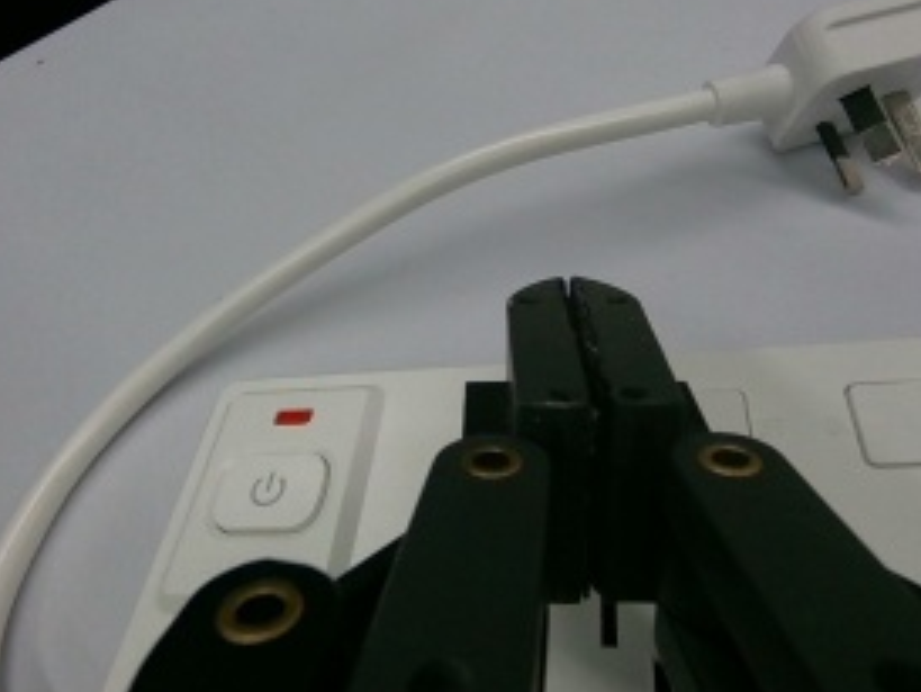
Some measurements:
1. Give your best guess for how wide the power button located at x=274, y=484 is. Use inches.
Maybe 0.5 in.
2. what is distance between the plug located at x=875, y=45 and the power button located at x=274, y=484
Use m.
Approximately 0.143 m.
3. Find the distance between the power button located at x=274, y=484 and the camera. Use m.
Its depth is about 0.113 m.
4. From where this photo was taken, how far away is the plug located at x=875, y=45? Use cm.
Estimated at 15.0 cm.
